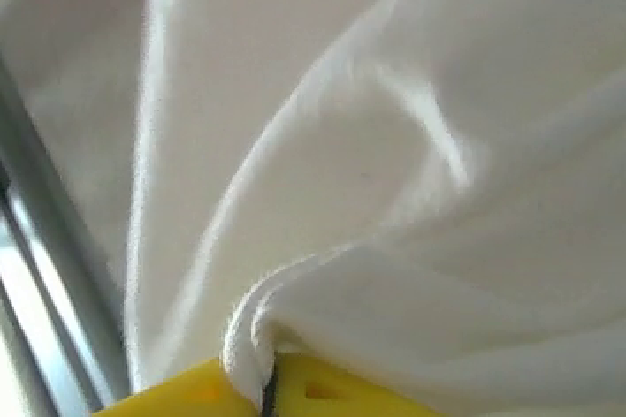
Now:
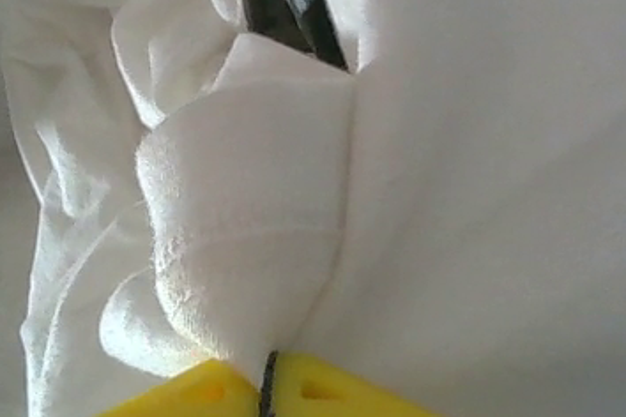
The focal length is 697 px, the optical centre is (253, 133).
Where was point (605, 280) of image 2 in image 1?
out of view
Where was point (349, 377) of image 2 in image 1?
on the gripper
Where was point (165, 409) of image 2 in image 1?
on the gripper
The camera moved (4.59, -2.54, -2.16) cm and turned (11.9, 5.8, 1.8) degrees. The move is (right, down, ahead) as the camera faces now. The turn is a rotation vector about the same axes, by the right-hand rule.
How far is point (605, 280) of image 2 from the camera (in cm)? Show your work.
Match in image 1: out of view, so can't triangulate
Depth by eye ~ 16.6 cm
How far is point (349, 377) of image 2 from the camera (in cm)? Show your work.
Match in image 1: it moves with the camera, so can't triangulate
Depth by eye ~ 8.2 cm
